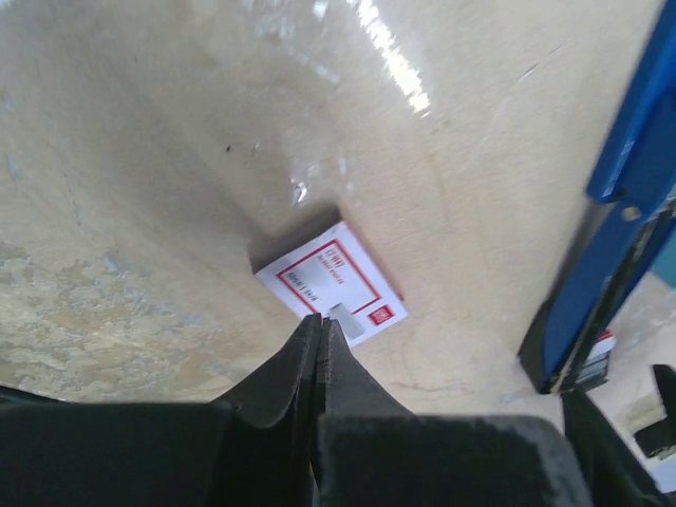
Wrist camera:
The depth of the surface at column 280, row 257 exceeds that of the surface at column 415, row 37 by one inch.
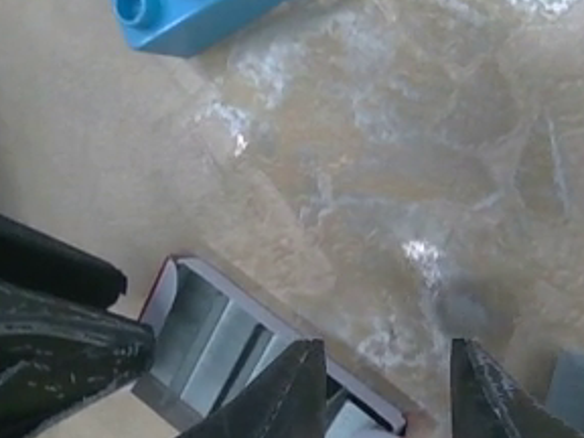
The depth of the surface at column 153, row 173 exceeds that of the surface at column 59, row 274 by one inch.
